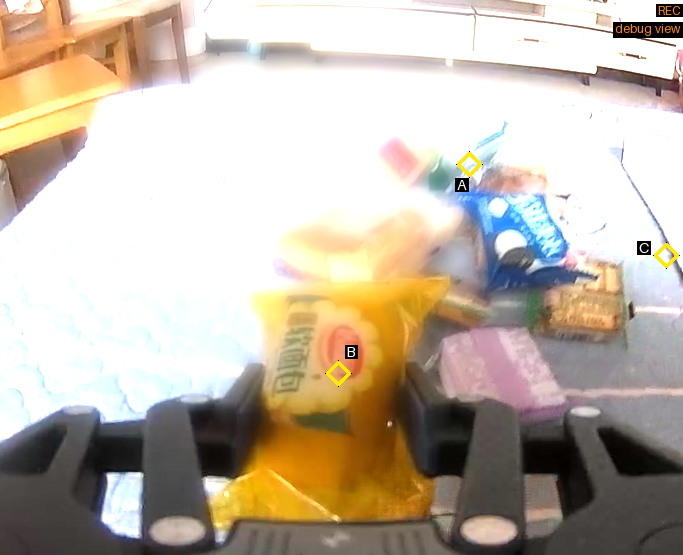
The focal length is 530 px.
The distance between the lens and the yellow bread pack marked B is 13.4cm.
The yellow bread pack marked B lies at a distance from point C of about 29.8cm.
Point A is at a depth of 35.1cm.
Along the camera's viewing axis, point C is 32.2cm out.
